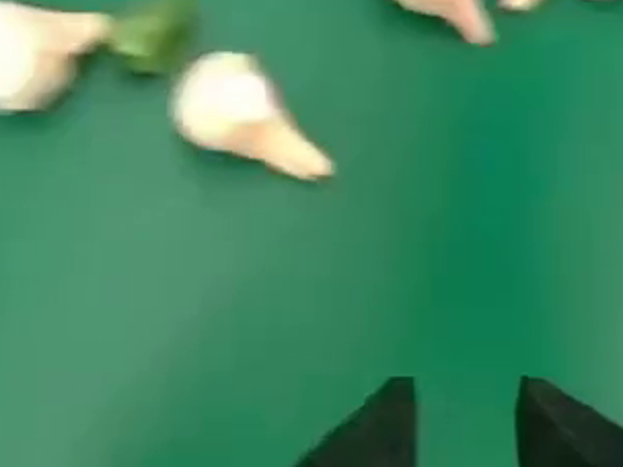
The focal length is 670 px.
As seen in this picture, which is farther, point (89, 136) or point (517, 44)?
point (517, 44)

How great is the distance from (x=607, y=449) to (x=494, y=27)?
32.7 centimetres

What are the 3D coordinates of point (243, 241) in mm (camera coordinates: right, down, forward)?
(-29, 4, 305)

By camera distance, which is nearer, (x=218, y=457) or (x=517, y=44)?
(x=218, y=457)

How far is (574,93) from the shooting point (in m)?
0.36

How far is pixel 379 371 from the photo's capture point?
0.30 metres

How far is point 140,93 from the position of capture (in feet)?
1.02

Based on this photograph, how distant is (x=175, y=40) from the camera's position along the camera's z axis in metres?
0.31

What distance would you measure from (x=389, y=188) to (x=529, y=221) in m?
0.08

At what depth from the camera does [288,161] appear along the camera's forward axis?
12.18 inches

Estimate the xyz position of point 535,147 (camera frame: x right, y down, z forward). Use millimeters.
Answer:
(120, -46, 346)

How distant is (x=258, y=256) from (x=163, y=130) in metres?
0.07

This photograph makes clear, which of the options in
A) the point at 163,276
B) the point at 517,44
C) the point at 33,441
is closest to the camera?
the point at 33,441

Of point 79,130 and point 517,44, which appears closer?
point 79,130

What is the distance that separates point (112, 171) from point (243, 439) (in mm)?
127

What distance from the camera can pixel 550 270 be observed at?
0.33 m

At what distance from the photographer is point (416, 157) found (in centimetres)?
33.1

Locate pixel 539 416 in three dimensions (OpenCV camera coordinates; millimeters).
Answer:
(32, 25, 87)

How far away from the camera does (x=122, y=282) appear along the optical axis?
0.29 metres

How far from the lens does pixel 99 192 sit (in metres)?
0.30

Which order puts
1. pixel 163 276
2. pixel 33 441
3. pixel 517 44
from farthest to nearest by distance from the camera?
pixel 517 44, pixel 163 276, pixel 33 441

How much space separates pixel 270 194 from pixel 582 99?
0.18 meters

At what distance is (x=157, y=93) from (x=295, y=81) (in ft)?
0.21
